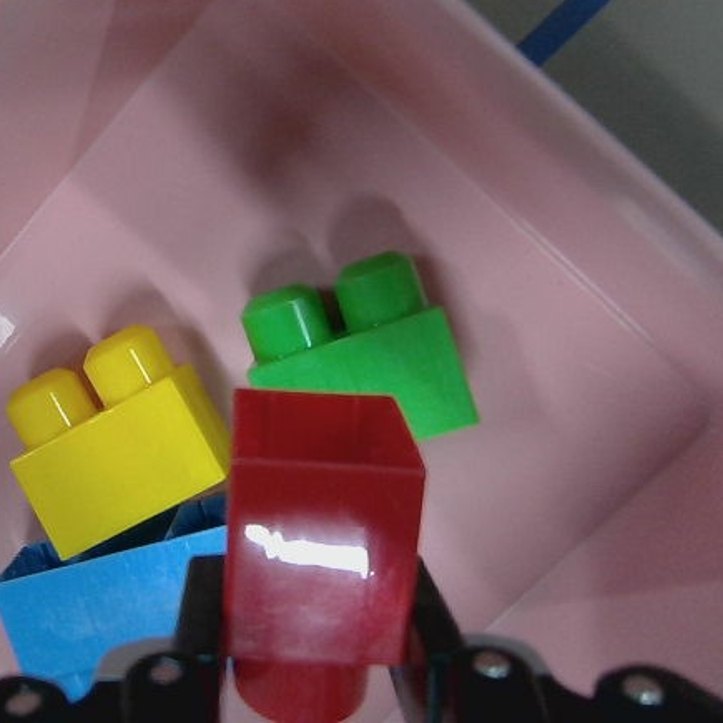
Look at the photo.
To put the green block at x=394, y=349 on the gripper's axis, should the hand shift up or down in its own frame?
up

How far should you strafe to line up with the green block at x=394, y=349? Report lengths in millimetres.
31 millimetres to the right

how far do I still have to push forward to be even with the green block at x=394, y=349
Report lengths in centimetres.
7.3 centimetres

